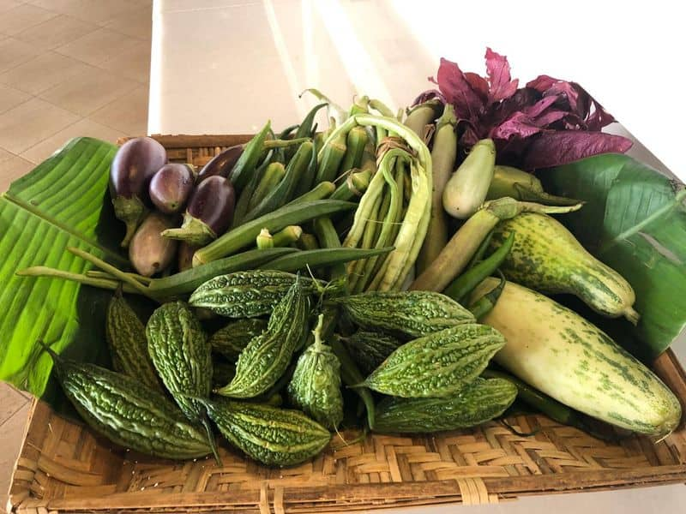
Q1. Does the green speckled gourd at 129,410 fit in 9 centimeters of space side to side? Write 1 for yes and 0 for no.
A1. 1

Q2. Quick question, how long is the purple eggplant at 134,180?
A2. around 9.4 centimeters

Q3. Give me the range from the camera to the purple eggplant at 134,180.
A3. around 68.6 centimeters

Q4. What's the camera depth reading for the okra pod at 270,224?
A4. around 66.0 centimeters

Q5. Which one's nearer, the purple leafy herb at 525,115 or the green speckled gourd at 129,410?
A5. the green speckled gourd

Q6. What length does the okra pod at 270,224 have?
A6. around 13.7 centimeters

